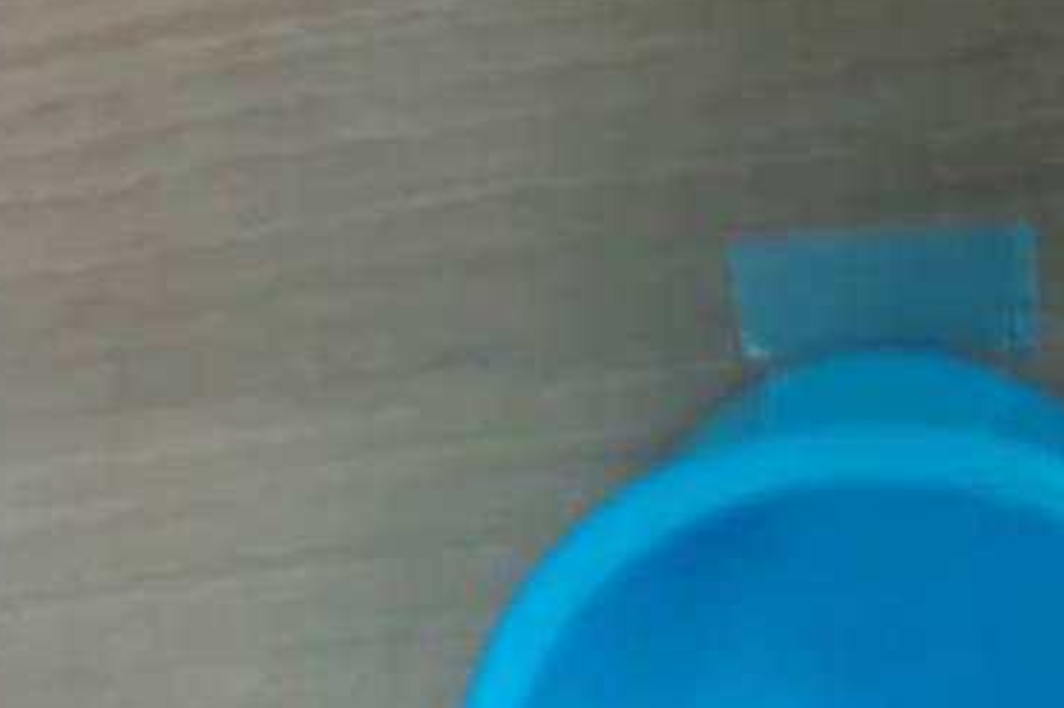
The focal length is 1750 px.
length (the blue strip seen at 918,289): 0.044 meters
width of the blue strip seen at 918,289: 0.016 meters
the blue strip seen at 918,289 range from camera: 0.256 meters
